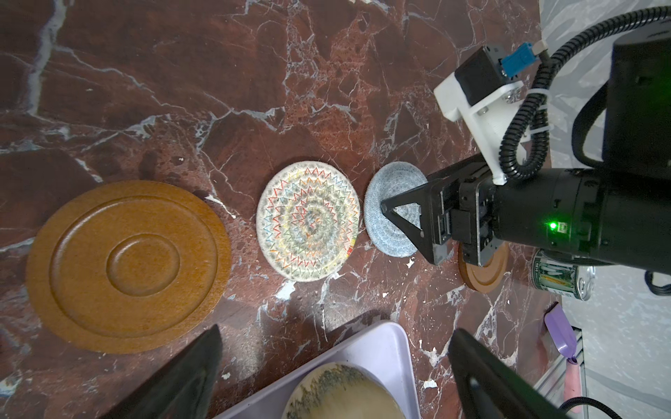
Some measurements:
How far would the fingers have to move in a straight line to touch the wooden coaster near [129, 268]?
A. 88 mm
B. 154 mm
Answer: B. 154 mm
